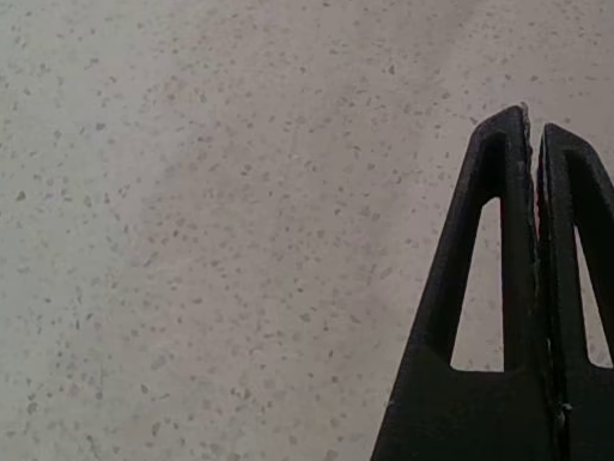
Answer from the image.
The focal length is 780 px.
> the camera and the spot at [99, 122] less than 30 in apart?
Yes
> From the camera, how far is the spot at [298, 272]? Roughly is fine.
From the viewpoint of this photo, the spot at [298, 272] is 12 in away.
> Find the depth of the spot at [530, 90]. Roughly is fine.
Along the camera's viewing axis, the spot at [530, 90] is 13 in out.
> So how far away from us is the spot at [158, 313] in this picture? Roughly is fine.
Seen from the camera, the spot at [158, 313] lies at a depth of 12 in.
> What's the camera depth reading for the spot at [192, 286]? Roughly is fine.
In this image, the depth of the spot at [192, 286] is roughly 13 in.
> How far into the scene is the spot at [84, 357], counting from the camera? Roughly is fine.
From the lens, the spot at [84, 357] is about 12 in away.
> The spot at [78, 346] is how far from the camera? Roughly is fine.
From the lens, the spot at [78, 346] is about 12 in away.
